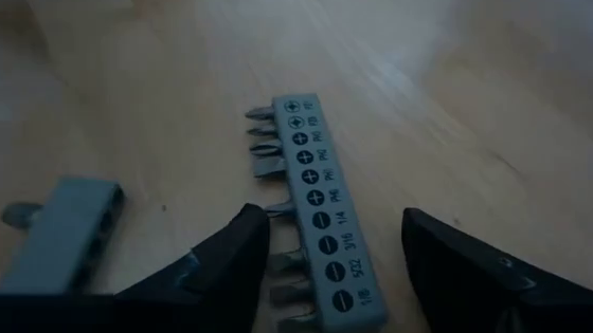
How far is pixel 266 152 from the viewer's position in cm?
10.0

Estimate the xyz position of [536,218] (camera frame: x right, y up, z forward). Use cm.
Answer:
(6.9, -1.5, 9.7)

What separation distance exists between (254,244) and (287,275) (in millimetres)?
12

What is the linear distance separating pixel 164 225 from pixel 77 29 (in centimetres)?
8.9

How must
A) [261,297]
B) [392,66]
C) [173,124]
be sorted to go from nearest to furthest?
[261,297]
[173,124]
[392,66]

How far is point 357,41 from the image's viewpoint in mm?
134

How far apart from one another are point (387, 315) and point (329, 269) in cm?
1.6

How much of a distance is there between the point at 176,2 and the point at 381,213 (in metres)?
0.114

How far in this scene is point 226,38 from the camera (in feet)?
0.419

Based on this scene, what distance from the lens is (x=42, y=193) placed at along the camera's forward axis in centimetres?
9.2

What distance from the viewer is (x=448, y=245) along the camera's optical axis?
0.077m

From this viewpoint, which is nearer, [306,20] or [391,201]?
[391,201]

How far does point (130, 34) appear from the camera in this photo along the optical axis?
0.126m

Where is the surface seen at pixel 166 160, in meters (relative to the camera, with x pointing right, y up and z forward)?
(-0.037, 0.002, 0.098)

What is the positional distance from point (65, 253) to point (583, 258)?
0.133m

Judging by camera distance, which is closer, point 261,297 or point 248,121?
point 261,297

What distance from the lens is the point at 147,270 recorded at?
0.083 meters

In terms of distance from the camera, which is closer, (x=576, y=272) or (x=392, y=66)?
(x=576, y=272)

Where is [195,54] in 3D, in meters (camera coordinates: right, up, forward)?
(-0.036, 0.040, 0.122)

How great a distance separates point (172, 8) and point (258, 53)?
0.137ft

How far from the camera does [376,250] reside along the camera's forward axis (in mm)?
89

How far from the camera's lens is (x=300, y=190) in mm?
91

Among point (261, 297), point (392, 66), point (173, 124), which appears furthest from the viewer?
point (392, 66)
